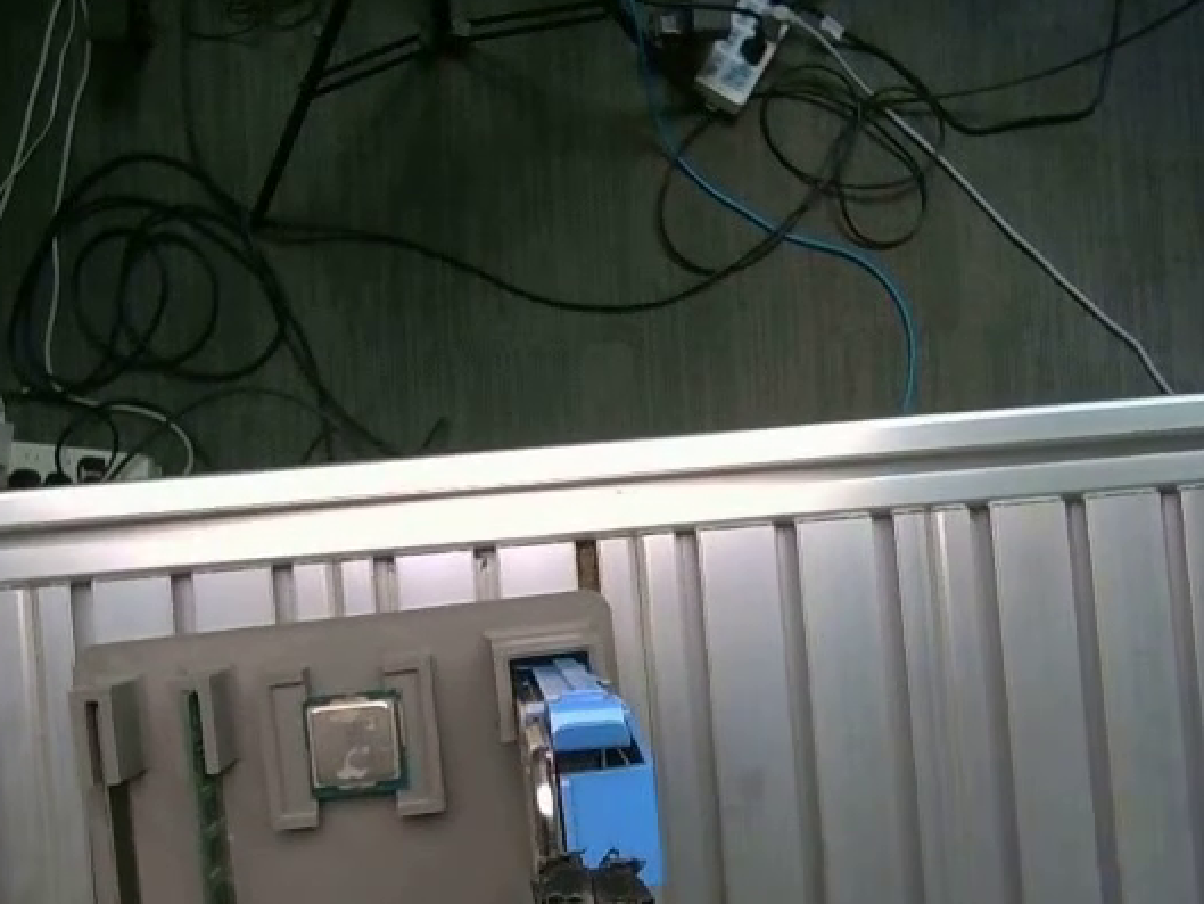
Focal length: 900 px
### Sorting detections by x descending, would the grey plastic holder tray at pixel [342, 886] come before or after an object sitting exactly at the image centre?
after

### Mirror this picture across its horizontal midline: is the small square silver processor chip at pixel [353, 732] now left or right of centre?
left

